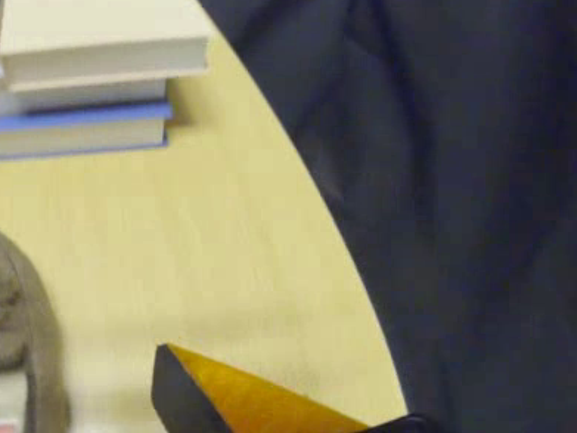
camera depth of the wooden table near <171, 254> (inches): 13
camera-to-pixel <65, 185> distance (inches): 14
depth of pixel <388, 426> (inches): 4
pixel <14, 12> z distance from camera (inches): 12
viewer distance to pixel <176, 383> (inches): 5
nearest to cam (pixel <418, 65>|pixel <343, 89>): pixel <418, 65>
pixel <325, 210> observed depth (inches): 16
